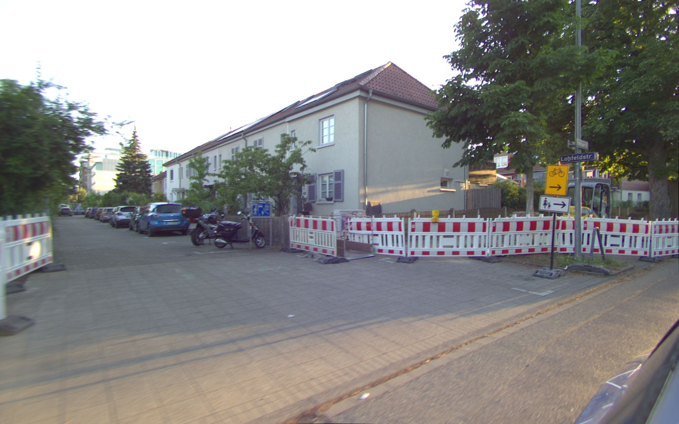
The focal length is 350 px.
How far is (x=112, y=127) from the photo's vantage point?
851 centimetres

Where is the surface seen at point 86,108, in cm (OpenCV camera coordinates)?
(-528, -203, 746)

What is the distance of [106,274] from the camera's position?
7.02m

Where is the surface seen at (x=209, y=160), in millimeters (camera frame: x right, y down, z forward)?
(-10440, -3796, 29246)

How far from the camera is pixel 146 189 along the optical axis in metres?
53.2

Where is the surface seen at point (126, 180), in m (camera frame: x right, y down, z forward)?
(-30.52, -3.93, 51.31)

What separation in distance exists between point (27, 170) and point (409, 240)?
1133cm

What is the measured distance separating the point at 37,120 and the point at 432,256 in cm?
882

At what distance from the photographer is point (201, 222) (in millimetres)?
12014

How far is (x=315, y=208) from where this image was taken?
17213mm

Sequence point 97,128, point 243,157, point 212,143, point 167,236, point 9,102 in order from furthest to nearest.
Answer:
point 212,143 > point 167,236 > point 243,157 > point 97,128 > point 9,102

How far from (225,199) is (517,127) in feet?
44.8

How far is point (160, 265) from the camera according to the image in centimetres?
800

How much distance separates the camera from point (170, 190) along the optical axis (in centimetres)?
3961

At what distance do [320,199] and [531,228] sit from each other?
9671 millimetres

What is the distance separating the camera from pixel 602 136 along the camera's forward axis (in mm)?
19196

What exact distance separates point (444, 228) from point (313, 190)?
9.14 m

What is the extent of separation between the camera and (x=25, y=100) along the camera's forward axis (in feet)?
21.4

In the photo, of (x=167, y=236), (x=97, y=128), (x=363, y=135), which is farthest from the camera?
(x=167, y=236)

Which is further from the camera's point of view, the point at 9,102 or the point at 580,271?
the point at 580,271

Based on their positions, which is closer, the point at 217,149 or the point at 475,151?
the point at 475,151

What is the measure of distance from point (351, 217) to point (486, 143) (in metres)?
4.58

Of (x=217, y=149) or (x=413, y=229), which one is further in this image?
(x=217, y=149)
